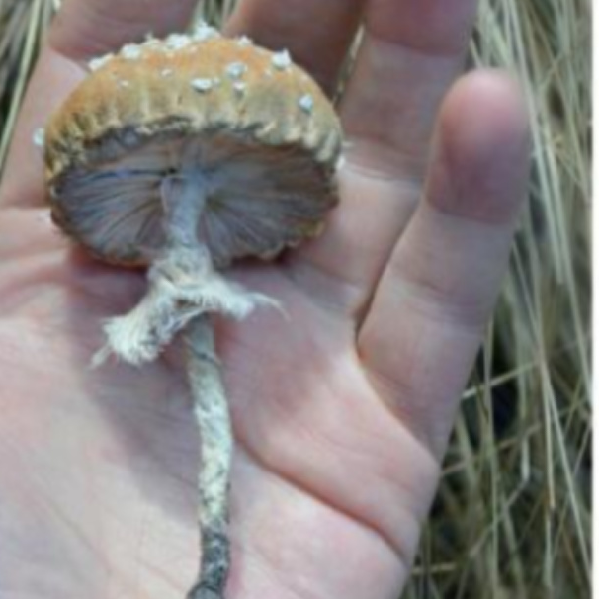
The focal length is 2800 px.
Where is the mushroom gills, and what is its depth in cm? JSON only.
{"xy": [232, 191], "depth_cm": 40.1}
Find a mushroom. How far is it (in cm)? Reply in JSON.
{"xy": [188, 217], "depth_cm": 39.6}
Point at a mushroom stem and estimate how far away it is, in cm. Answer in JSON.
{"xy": [210, 519], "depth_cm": 38.8}
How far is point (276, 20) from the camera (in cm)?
40.9
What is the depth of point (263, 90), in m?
0.381
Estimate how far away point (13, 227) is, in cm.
41.1
